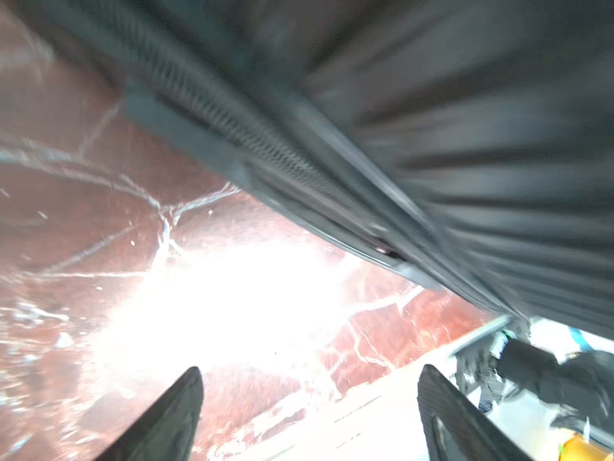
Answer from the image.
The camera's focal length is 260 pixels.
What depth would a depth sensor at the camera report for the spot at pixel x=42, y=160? Roughly 14.7 centimetres
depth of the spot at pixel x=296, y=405 Roughly 24.7 centimetres
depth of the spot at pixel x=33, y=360 Roughly 15.5 centimetres
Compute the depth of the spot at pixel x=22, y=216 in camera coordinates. Roughly 14.5 centimetres
